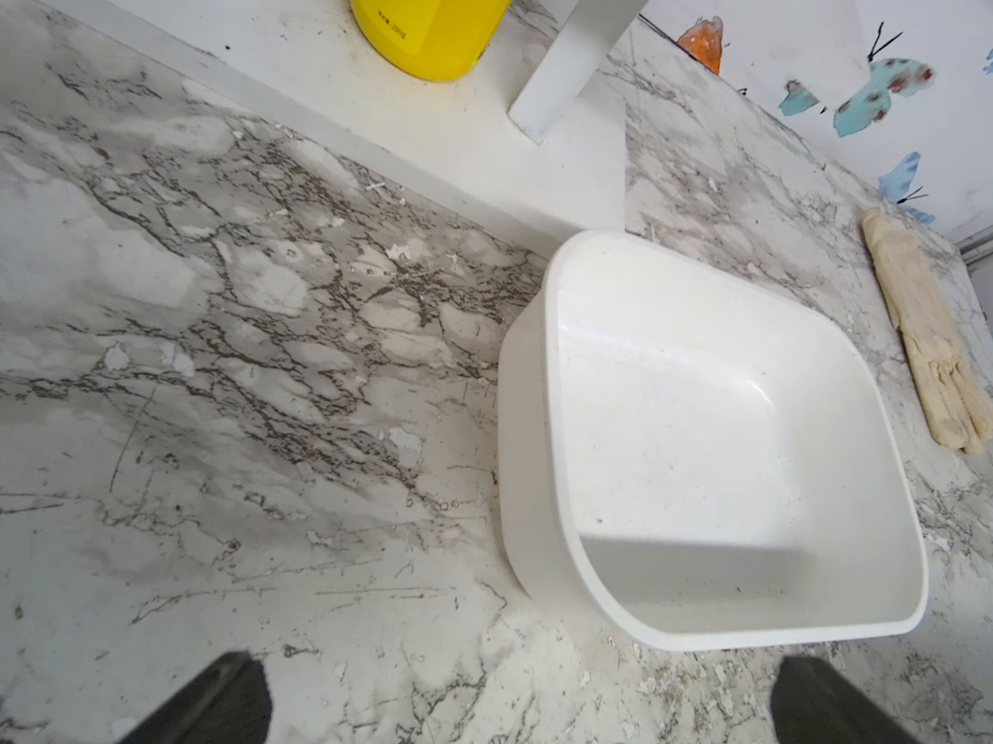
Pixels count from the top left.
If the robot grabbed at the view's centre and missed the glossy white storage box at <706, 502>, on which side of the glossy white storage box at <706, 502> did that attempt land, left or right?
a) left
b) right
a)
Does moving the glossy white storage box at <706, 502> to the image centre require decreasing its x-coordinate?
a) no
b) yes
b)
